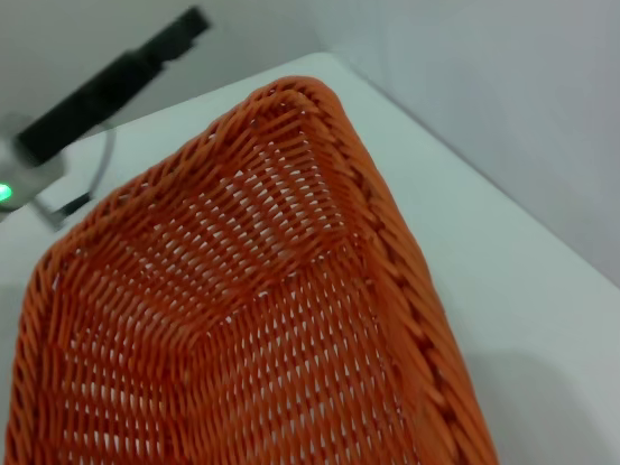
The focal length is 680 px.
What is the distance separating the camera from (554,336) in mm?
506

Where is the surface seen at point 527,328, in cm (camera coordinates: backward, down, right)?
(-51.3, 7.2, 16.3)

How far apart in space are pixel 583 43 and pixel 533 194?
0.178m

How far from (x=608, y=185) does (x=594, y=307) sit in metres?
0.098

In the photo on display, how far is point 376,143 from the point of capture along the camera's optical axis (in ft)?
2.473

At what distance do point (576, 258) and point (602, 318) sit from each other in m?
0.067

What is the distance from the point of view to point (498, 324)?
522 millimetres

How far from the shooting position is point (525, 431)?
453mm

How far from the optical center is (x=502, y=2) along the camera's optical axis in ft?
1.663

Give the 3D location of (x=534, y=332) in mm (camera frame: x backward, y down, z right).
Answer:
(-511, 74, 167)

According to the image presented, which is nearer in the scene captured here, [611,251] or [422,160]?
[611,251]

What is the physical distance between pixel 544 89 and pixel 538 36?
4.2 cm

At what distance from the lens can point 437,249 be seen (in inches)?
23.47

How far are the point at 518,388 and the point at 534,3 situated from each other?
266 mm

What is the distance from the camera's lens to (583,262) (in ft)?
1.826

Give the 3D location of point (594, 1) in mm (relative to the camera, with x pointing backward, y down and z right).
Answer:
(-411, -139, 171)

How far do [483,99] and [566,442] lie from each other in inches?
11.79

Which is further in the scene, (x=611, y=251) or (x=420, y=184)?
(x=420, y=184)

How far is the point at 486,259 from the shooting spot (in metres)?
0.575

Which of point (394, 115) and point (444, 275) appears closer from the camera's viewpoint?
point (444, 275)

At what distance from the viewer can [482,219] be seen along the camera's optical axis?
61.5 cm
